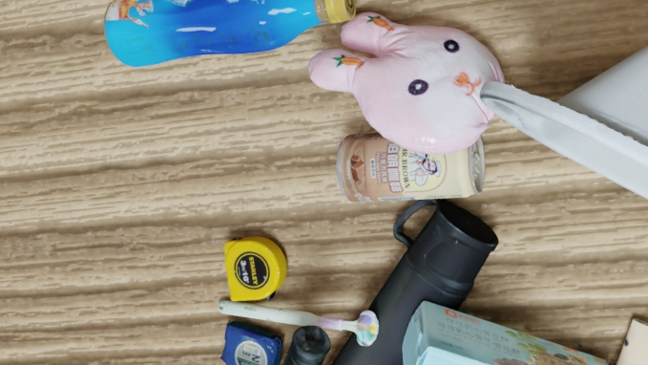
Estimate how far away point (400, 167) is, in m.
0.705
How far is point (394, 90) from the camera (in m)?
0.680
